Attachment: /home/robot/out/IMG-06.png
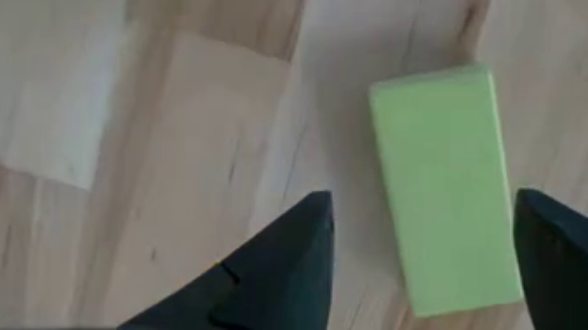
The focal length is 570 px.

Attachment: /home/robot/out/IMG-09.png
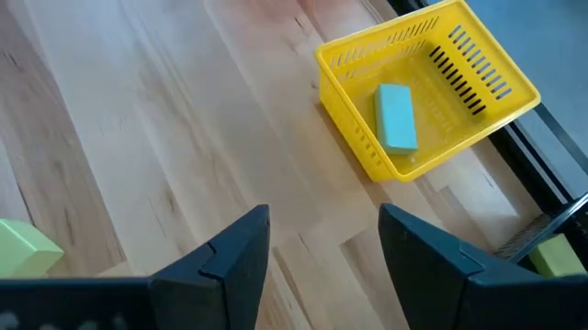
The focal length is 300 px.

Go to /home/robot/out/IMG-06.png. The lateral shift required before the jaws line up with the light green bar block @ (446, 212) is 0.6 centimeters right.
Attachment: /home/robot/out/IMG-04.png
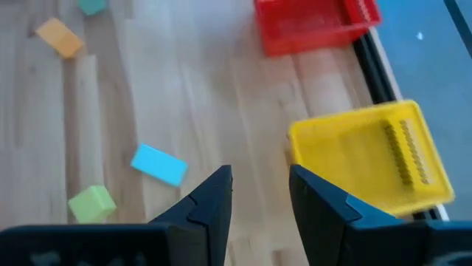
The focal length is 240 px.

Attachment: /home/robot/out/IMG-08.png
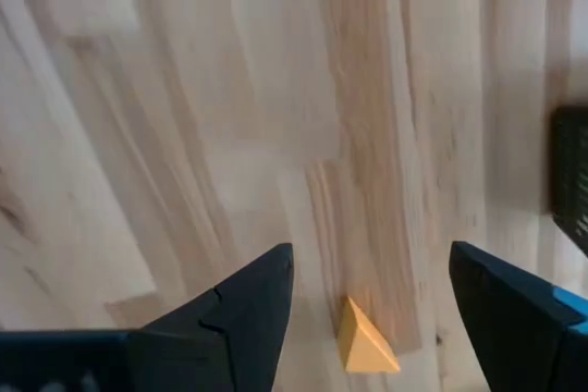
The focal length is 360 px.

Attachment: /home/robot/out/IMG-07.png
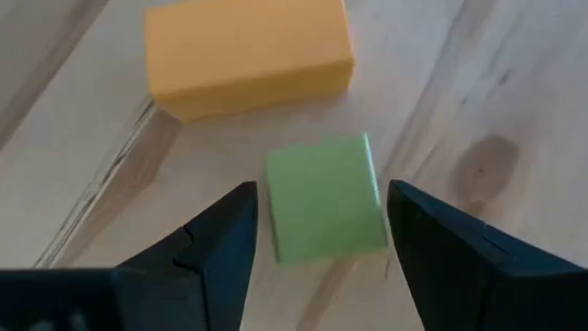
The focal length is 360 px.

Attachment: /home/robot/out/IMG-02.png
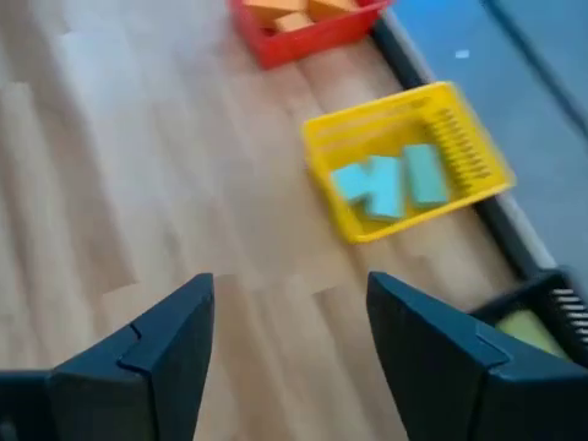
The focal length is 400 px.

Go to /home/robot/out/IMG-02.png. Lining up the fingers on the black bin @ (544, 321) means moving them 23.6 centimeters right and 14.4 centimeters down.
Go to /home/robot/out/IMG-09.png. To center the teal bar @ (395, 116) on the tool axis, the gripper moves 7.0 centimeters right and 0.6 centimeters up.
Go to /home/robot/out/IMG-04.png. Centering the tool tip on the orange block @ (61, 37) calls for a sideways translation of 23.6 centimeters left.
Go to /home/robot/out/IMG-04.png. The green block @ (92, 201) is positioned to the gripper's left.
